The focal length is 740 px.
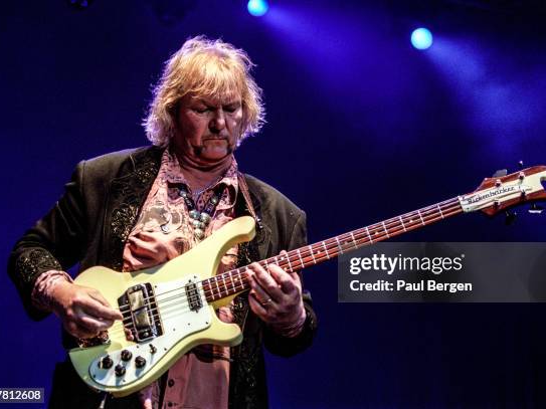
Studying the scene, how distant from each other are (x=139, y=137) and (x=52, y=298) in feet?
6.59

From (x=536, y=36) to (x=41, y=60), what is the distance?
2748 millimetres

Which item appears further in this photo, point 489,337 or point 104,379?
point 489,337

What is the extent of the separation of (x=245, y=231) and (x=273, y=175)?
73.6 inches

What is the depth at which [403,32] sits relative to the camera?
420 cm

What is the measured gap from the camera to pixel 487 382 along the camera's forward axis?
4.02 meters

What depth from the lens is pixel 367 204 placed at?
13.4ft

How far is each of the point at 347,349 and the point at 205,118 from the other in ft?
6.66

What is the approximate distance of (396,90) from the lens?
4159 mm

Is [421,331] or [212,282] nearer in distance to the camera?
[212,282]

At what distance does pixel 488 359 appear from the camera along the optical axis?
13.2 feet

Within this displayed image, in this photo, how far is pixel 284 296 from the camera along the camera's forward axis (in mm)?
2160

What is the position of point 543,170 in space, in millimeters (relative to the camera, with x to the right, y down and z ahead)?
(903, -114, 2459)

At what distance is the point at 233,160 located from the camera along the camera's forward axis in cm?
253

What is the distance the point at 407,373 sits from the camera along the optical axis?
4.03 meters

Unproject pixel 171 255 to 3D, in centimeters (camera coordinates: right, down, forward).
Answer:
(-31, 16, 228)

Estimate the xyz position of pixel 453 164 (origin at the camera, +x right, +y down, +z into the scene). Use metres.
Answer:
(1.01, -0.22, 4.12)

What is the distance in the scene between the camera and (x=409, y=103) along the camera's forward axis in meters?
4.15

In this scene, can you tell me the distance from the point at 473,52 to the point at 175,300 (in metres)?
2.72

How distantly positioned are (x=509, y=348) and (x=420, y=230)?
2.63 feet

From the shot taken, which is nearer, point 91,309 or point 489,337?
point 91,309
